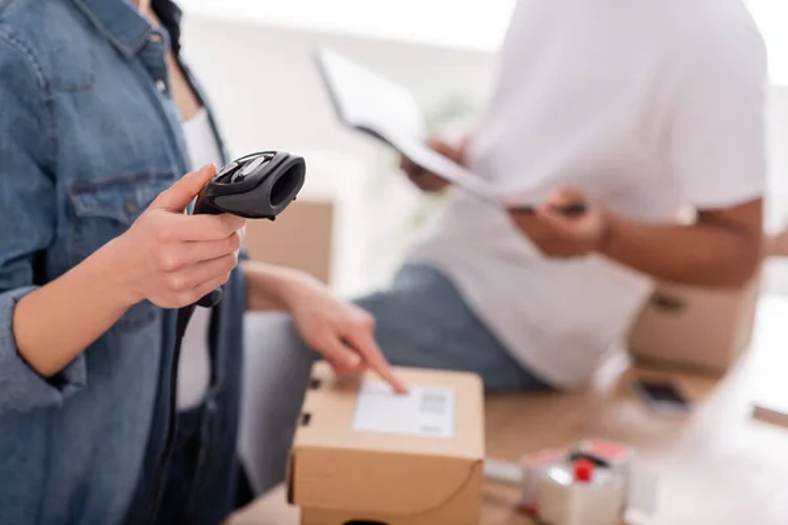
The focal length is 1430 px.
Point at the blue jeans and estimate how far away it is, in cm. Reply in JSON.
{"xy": [402, 339], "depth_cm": 188.4}
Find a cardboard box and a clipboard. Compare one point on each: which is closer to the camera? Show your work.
Cardboard box: at (695, 326), depth ~ 216.9 cm
Clipboard: at (390, 118), depth ~ 181.1 cm
Depths: 181.1 < 216.9
Closer: clipboard
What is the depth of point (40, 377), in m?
1.27
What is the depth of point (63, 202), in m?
1.31
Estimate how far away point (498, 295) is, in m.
1.89
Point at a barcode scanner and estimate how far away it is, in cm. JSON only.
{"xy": [251, 192], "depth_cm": 115.1}
